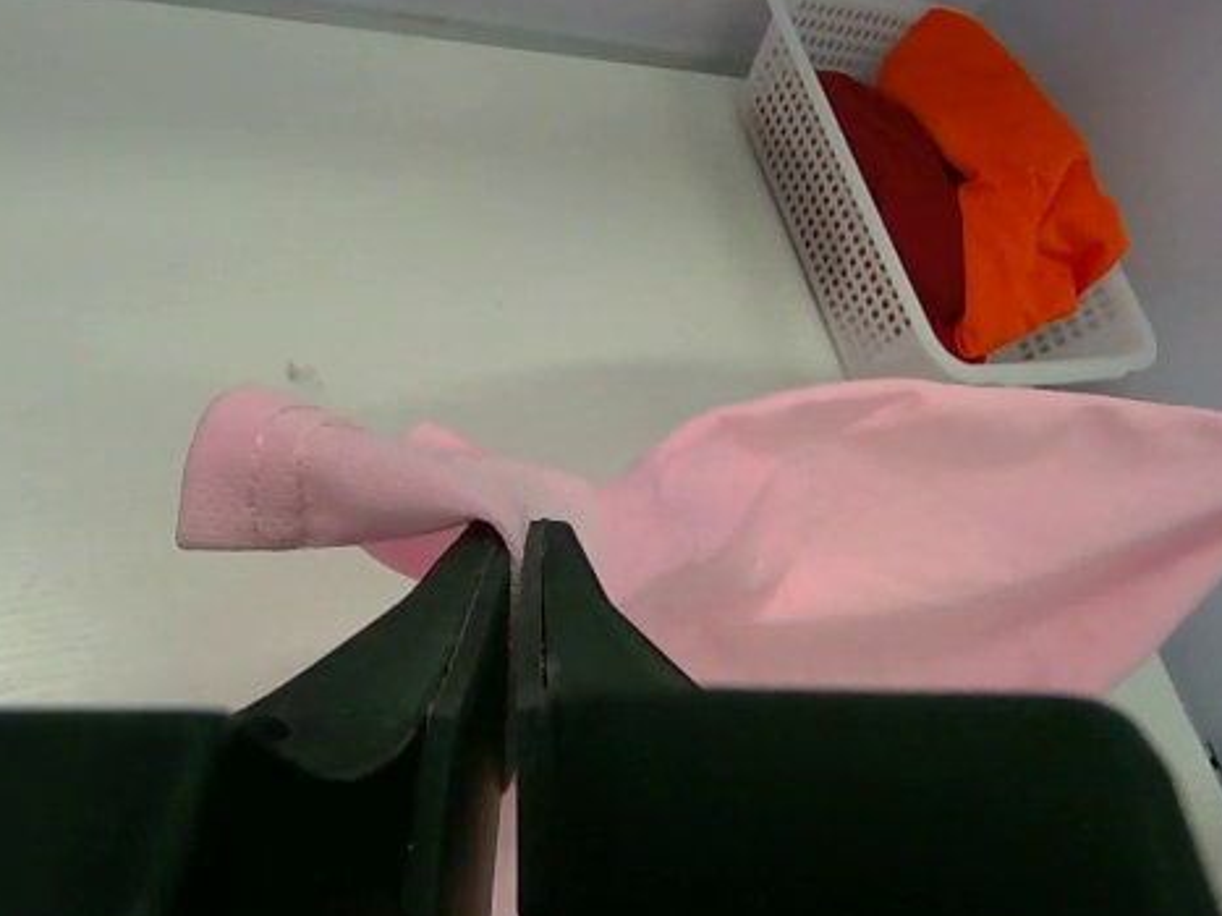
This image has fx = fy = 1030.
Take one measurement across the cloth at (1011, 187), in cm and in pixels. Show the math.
Actual span: about 26.4 cm
Edge pixels: (958, 13), (1051, 319)
Apparent span = sqrt((1051 - 958)^2 + (319 - 13)^2) = 320 px
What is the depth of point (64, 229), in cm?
52.7
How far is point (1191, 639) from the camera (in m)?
0.805
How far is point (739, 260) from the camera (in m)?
0.755
